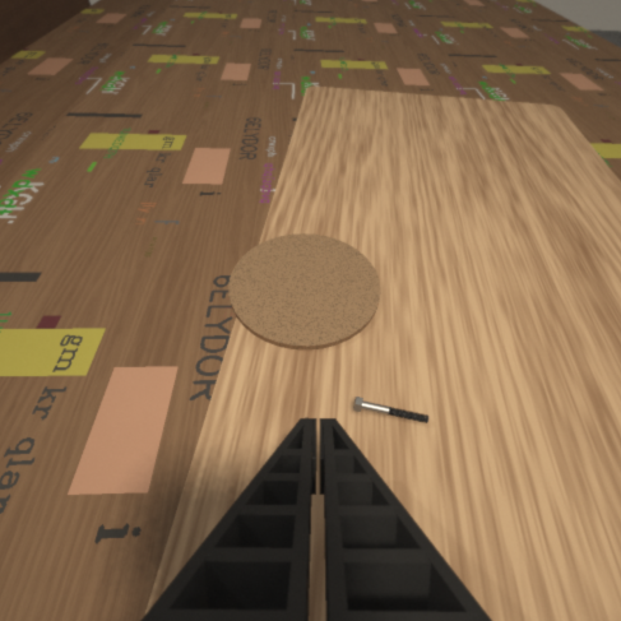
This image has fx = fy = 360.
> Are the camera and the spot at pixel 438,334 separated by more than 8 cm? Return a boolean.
true
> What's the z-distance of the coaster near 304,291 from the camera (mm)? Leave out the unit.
207
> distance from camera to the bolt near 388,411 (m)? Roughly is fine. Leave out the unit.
0.16
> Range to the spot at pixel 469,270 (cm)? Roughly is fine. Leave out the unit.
23
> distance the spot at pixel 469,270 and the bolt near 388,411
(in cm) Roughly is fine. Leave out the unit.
12
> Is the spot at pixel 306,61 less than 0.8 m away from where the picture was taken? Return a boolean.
true
